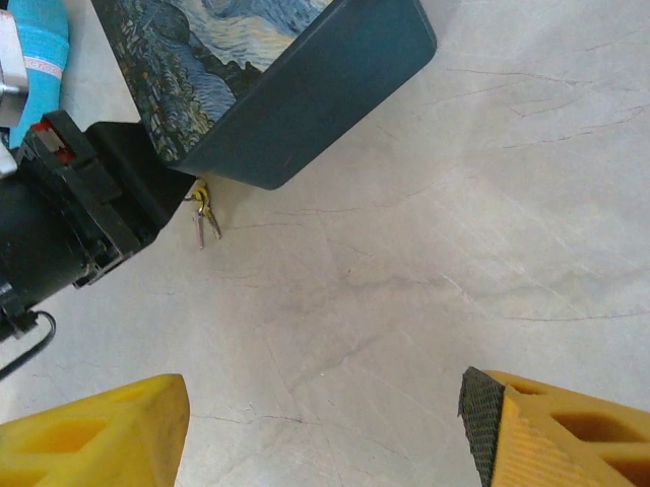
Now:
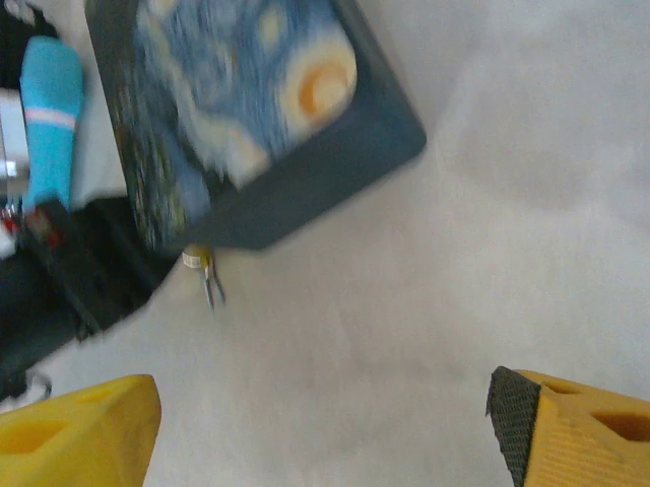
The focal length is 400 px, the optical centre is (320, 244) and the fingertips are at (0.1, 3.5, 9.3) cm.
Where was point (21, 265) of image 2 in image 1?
[24, 186]
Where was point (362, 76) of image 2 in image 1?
out of view
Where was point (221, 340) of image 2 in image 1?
[212, 273]
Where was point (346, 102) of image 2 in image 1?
out of view
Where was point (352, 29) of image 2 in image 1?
out of view
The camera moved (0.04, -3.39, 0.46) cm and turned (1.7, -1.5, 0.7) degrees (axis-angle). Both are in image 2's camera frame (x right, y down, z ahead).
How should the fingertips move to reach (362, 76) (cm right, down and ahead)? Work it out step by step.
In image 1: out of view, so can't triangulate
Depth ≈ 13.0 cm
Right of the camera = (x - centre x) * depth / focal length = (362 - 320) * 13.0 / 400 = 1.4 cm
Down from the camera = (y - centre y) * depth / focal length = (76 - 244) * 13.0 / 400 = -5.5 cm
Offset = (right, down, depth) - fingertips = (1.4, -5.5, 13.0) - (0.1, 3.5, 9.3) = (1.3, -9.0, 3.7) cm
Between the fingers? no
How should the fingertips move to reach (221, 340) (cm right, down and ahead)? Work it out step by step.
In image 1: (212, 273)
Lens distortion: small
Corrected for the turn = (212, 273) rotated by (-1.7, 1.5, -0.7) degrees = (223, 286)
Parallax in y = 286 - 340 = -54 px
Pixels from centre = 286 - 244 = 42 px
Depth = (focal length * move down - pixels from centre * move ahead) / parallax = (400 * (-3.39) - 42 * 0.46) / (-54) = (-1356 - 19.32) / (-54) = -1375.32 / (-54) = 25.5 cm
Right of the camera = (x - centre x) * depth / focal length = (221 - 320) * 25.5 / 400 = -6.3 cm
Down from the camera = (y - centre y) * depth / focal length = (340 - 244) * 25.5 / 400 = 6.1 cm
Offset = (right, down, depth) - fingertips = (-6.3, 6.1, 25.5) - (0.1, 3.5, 9.3) = (-6.4, 2.6, 16.2) cm
Between the fingers? no
